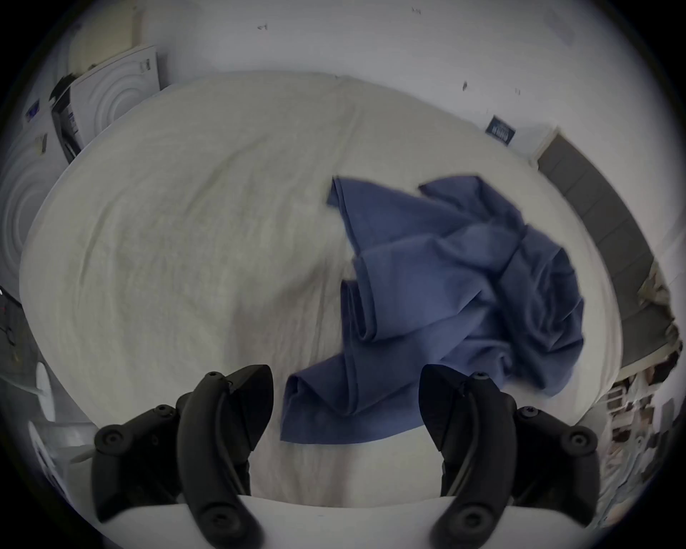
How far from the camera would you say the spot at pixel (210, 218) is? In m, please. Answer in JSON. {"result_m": 0.156}
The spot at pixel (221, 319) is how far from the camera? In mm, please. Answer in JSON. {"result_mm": 123}
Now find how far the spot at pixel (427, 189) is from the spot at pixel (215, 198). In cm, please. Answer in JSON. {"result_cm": 24.1}
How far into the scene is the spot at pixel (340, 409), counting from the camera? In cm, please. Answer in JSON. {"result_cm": 10.9}
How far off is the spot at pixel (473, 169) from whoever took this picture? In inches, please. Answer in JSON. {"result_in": 12.7}
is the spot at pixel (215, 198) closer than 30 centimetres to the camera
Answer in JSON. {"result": true}
